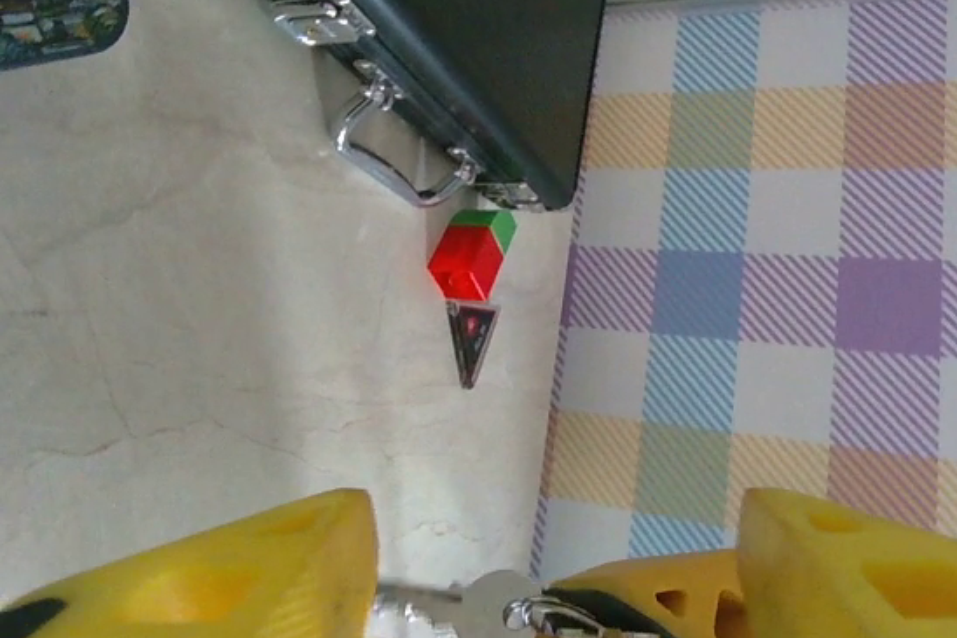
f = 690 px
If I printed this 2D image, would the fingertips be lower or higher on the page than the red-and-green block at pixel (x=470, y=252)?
Lower
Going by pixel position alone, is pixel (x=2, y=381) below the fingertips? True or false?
False
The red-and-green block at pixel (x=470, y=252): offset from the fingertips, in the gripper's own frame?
Left by 0.050 m / down by 0.114 m / forward by 0.331 m
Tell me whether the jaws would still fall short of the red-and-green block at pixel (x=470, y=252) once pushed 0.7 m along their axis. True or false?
False
